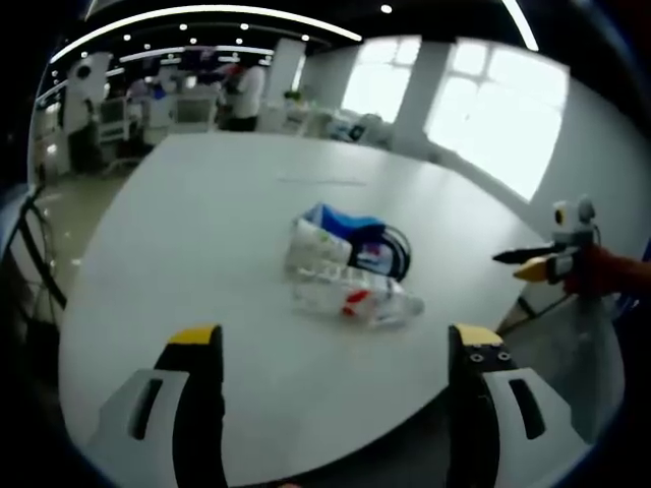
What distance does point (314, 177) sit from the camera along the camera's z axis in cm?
62.9

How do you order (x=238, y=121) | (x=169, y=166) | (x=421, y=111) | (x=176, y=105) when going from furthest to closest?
(x=421, y=111), (x=238, y=121), (x=176, y=105), (x=169, y=166)

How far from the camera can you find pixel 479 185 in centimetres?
206.5

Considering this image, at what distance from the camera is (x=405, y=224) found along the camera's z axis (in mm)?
535

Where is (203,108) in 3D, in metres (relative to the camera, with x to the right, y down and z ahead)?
(-1.208, -1.216, 1.466)

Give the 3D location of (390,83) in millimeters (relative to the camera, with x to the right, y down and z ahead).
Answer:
(965, -2673, 2934)

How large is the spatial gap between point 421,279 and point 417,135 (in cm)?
167.3

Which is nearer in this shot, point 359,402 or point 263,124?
point 359,402

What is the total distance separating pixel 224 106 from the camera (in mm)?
1904

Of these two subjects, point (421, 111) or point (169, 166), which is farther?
point (421, 111)

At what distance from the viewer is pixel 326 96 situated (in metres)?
4.384

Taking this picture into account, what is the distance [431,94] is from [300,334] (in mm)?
3282

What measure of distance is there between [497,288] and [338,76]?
5.255 m

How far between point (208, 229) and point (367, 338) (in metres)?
0.302

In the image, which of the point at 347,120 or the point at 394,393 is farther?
the point at 347,120

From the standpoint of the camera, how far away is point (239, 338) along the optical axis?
0.663ft

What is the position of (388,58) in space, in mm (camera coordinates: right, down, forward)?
(980, -3279, 2812)

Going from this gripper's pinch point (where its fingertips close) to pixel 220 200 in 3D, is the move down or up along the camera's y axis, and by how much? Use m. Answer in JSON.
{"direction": "up", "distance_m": 0.130}

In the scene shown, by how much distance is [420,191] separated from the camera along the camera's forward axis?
2.737ft

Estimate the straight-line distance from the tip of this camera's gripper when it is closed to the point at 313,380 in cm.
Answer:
11.6

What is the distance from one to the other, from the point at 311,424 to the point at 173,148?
0.884 meters

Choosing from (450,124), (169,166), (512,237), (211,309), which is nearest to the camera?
(211,309)

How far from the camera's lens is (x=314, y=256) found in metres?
0.283

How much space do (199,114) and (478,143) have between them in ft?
9.913

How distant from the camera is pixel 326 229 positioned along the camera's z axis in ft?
1.208

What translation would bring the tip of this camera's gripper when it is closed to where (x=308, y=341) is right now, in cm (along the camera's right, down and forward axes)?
(-2.6, 6.5, 10.1)

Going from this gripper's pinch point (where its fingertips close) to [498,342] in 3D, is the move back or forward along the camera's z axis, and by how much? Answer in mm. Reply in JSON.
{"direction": "back", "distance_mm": 48}
